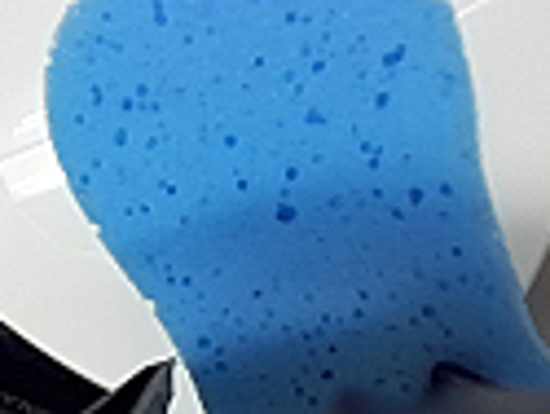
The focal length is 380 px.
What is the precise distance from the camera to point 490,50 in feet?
0.52

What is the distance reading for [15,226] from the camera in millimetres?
163

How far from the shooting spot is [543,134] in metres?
0.16

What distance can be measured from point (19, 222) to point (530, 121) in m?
0.22

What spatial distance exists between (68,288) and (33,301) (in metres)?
0.02

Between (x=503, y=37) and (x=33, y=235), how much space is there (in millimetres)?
211

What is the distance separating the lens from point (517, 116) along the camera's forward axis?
160 mm

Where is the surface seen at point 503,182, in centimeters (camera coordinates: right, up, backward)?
(9.0, 1.0, -16.3)

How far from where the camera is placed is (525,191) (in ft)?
0.54

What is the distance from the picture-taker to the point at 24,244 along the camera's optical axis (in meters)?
0.16

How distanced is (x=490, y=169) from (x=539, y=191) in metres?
0.02

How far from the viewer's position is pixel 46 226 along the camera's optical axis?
0.16 metres

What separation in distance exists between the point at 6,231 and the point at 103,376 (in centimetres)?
8.1

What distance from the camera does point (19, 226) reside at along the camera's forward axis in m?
0.16

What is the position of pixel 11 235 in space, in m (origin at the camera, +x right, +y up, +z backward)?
(-0.121, -0.013, -0.164)

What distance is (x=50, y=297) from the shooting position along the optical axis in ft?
0.55

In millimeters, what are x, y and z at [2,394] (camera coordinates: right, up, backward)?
(-353, -243, -457)
